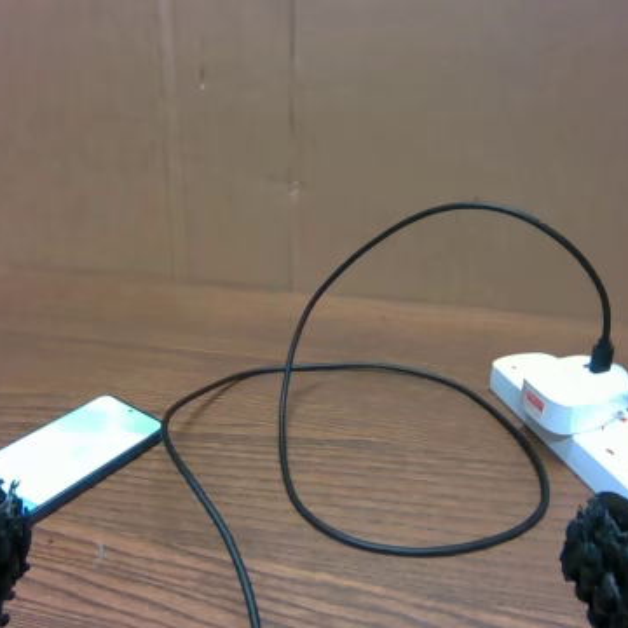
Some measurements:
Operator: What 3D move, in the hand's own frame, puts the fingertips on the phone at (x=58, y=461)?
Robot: Move 17.0 cm to the left, 17.6 cm down and 22.7 cm forward.
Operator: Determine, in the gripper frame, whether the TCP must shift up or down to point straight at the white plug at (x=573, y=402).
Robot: Shift down.
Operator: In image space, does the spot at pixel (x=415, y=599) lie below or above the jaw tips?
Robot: In the picture, the spot at pixel (x=415, y=599) is below the jaw tips.
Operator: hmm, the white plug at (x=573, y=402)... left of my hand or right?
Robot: Right!
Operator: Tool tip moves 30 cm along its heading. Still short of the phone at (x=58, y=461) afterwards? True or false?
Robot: false
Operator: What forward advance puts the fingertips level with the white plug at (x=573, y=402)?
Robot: About 23.8 cm, forward only.
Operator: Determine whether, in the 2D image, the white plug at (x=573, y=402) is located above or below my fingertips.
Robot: In the 2D image, the white plug at (x=573, y=402) is above the fingertips.
